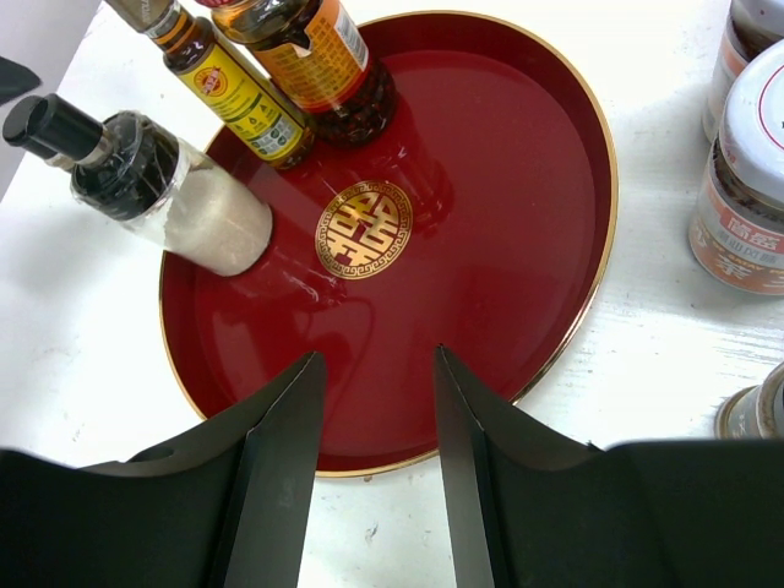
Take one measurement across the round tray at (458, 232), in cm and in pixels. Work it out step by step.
Real size ≈ 28.8 cm
Edges: (190, 397), (593, 98)
Size in the image = √((593 − 190)² + (397 − 98)²) = 502 px
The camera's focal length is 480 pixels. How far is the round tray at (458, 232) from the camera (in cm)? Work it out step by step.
Distance from the camera = focal length × real size / size in the image = 480 × 28.8 / 502 = 27.5 cm
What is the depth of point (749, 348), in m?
0.209
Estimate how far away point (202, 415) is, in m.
0.286
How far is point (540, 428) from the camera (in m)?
0.085
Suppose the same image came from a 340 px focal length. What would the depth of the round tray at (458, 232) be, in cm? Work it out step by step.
Distance from the camera = focal length × real size / size in the image = 340 × 28.8 / 502 = 19.5 cm
